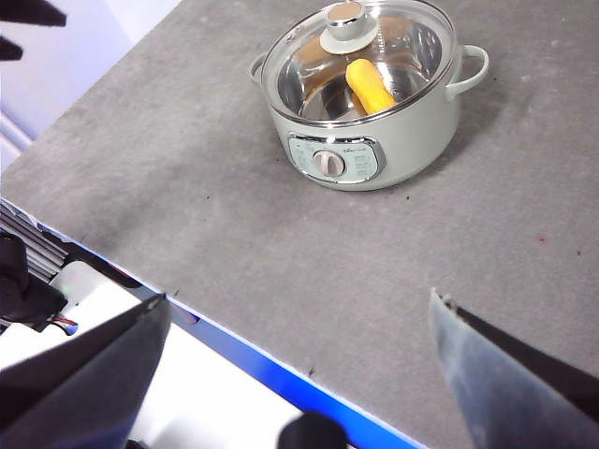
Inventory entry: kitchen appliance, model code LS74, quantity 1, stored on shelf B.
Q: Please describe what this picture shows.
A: The picture shows a pale electric pot with a transparent lid and a yellow item inside it, standing on a grey surface, with the jaws of a gripper in the foreground.
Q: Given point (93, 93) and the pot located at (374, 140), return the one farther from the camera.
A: point (93, 93)
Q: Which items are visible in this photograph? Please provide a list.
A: Electric pot with lid, yellow object, grey surface, gripper
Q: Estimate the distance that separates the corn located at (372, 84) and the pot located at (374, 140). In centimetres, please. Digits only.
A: 11.7
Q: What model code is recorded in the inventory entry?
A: The recorded model code is LS74.
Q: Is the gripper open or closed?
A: Open
